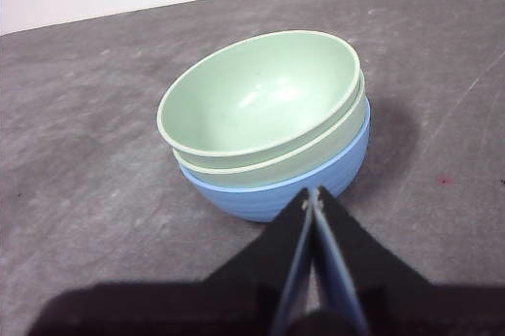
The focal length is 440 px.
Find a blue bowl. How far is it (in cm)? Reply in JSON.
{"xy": [259, 203], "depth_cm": 25.8}
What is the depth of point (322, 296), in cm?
11.0
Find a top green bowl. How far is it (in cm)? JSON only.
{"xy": [272, 90], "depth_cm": 36.8}
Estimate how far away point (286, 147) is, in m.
0.239
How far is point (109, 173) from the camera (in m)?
0.400
